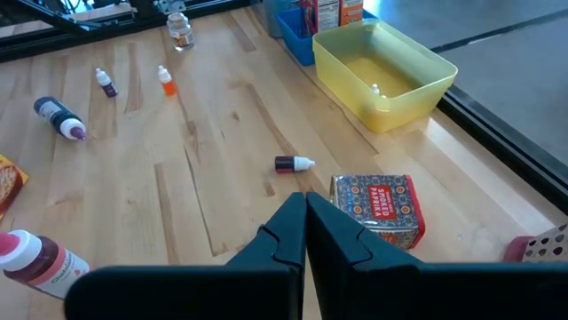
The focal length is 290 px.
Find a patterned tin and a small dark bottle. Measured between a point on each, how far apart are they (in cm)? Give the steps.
Patterned tin: pixel (377, 206), depth ≈ 27.6 cm
Small dark bottle: pixel (293, 164), depth ≈ 35.2 cm
Offset in the image plane ≈ 8.7 cm
Depth offset = 35.2 − 27.6 = 7.6 cm
Straight-line distance = √(offset in the image plane² + depth offset²) = √(8.7² + 7.6²) = 11.6 cm
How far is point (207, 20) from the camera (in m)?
0.650
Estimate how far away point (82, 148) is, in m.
0.411
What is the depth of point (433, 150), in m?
0.372
